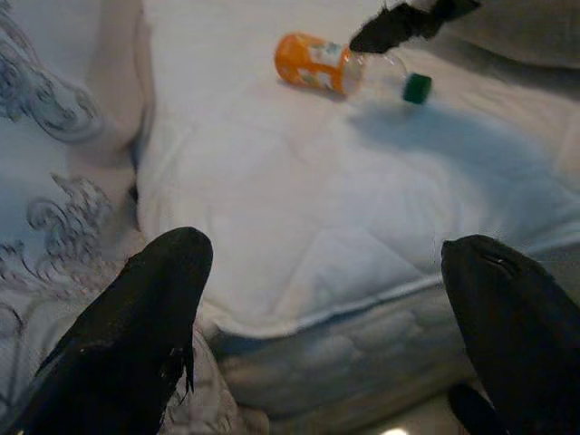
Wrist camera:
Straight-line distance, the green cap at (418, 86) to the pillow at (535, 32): 0.12 m.
